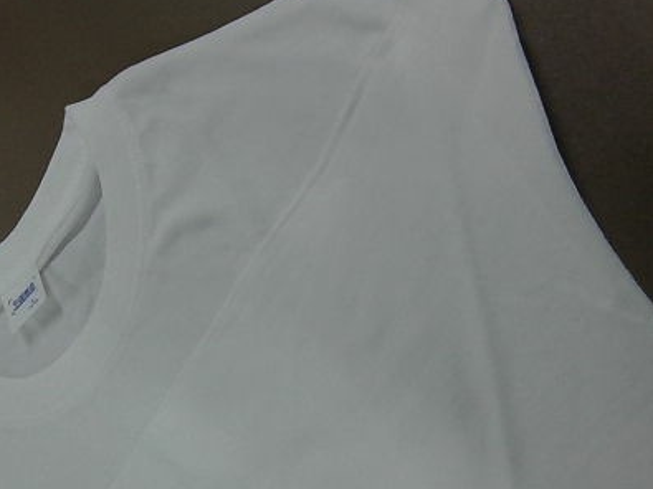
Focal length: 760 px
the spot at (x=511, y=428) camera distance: 283 millimeters
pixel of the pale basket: not in view
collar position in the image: (x=37, y=324)
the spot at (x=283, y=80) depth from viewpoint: 334 millimeters
